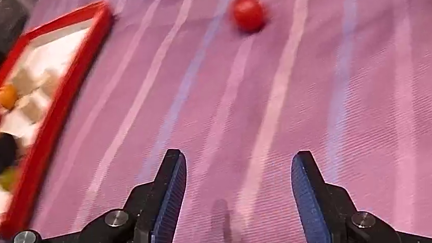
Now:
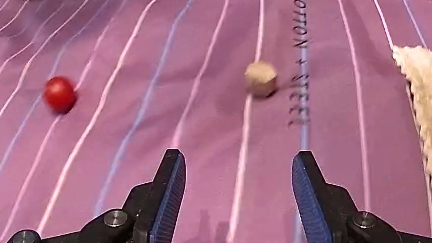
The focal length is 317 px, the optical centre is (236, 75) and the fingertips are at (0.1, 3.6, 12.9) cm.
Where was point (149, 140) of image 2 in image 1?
[370, 41]
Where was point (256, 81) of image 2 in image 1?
out of view
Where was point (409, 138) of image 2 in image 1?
out of view
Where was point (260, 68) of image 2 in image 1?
out of view
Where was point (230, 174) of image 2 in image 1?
out of view
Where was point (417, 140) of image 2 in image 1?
out of view
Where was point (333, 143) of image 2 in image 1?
out of view
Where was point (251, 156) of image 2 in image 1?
out of view
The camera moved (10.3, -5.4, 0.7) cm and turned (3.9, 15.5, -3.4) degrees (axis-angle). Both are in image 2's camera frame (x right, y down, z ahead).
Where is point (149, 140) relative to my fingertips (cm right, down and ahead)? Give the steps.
Match in image 1: (370, 41)
Lens distortion: too large to triangulate
Depth ≈ 22.9 cm
Right of the camera ≈ -6.5 cm
Down from the camera ≈ 4.8 cm
From the fingertips = (right, down, depth) - fingertips = (-6.5, 4.8, 22.9) - (0.1, 3.6, 12.9) = (-6.6, 1.2, 10.0) cm
If I closed now, would that point be between the fingertips? no
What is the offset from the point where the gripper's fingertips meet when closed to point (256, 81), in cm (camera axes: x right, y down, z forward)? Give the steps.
Match in image 1: out of view, so can't triangulate
Depth ≈ 23.9 cm
Right of the camera = (x - centre x) × depth / focal length = (256 - 236) × 23.9 / 317 = 1.5 cm
Down from the camera = (y - centre y) × depth / focal length = (81 - 75) × 23.9 / 317 = 0.5 cm
From the fingertips = (right, down, depth) - fingertips = (1.5, 0.5, 23.9) - (0.1, 3.6, 12.9) = (1.4, -3.1, 11.0) cm
If I closed now, would that point be between the fingertips? no
